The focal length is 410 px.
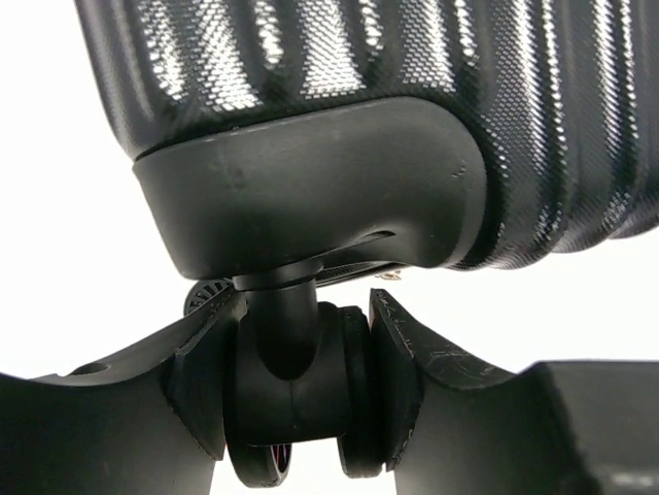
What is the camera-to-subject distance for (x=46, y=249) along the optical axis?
0.836ft

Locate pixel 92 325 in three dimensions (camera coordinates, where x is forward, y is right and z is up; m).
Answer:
(0.265, -0.152, -0.049)

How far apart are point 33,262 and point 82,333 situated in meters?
0.055

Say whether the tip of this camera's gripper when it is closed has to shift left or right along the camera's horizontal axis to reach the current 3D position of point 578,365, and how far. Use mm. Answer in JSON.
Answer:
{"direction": "right", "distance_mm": 27}

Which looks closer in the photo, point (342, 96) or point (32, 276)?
point (342, 96)

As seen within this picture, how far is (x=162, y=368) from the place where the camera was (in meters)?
0.074

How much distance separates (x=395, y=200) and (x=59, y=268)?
249mm

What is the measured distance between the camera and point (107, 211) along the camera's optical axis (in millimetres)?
262

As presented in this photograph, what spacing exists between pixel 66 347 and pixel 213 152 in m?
0.247

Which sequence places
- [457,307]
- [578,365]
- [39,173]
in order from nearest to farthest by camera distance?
[578,365] < [39,173] < [457,307]

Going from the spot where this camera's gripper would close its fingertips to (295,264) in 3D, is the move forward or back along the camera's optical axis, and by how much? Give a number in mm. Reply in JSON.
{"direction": "back", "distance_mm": 51}

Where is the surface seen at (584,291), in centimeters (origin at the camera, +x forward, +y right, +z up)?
(36.2, 23.7, -3.6)

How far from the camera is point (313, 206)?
88mm

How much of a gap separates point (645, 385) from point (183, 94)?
0.260 feet

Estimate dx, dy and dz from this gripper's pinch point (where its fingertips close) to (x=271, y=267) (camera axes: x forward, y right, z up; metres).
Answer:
(-0.058, -0.006, 0.013)

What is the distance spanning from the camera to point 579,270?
0.359 metres

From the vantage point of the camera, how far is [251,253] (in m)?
0.088

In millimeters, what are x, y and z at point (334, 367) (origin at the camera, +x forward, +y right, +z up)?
(106, 3, -30)

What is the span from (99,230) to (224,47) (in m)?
0.227

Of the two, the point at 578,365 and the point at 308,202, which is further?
the point at 308,202

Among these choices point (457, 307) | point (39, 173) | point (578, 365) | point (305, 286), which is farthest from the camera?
point (457, 307)

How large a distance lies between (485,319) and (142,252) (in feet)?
0.893

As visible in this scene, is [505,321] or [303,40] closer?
[303,40]

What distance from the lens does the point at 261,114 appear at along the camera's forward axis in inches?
3.18

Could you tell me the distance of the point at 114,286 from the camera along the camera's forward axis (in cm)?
26.6

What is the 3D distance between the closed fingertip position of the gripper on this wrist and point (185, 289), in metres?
0.156

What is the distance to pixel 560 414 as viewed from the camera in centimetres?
3.1
